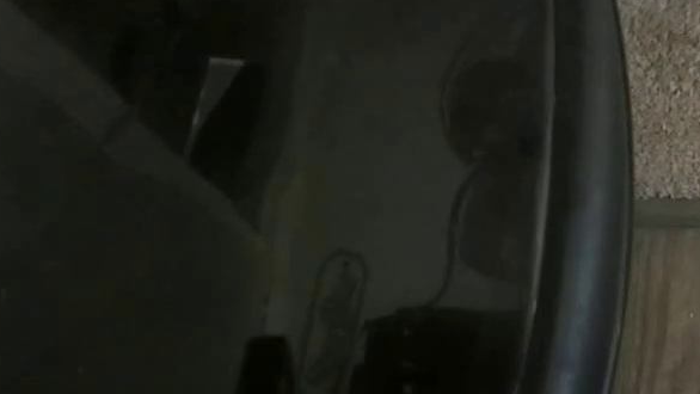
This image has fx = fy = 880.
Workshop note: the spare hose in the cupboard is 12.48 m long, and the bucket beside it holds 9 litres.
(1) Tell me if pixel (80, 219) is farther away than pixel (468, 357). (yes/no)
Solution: yes
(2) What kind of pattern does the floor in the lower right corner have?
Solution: Wood grain
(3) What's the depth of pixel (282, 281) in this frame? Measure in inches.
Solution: Its depth is about 9.6 inches.
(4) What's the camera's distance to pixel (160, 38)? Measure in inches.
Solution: Maybe 10.8 inches.
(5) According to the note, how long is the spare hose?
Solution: 12.48 m
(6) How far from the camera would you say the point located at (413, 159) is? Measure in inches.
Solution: Its depth is about 9.6 inches.
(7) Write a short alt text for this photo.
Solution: A glossy black surface with a curved edge, seen close up above a floor.
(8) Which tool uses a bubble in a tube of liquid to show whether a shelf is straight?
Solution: A spirit level
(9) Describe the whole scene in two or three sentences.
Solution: A dark, shiny surface with a thick, curved black rim fills most of the view, and faint reflections show in it. Along the right side there is a strip of floor, with speckled carpet above and wood-look flooring below.
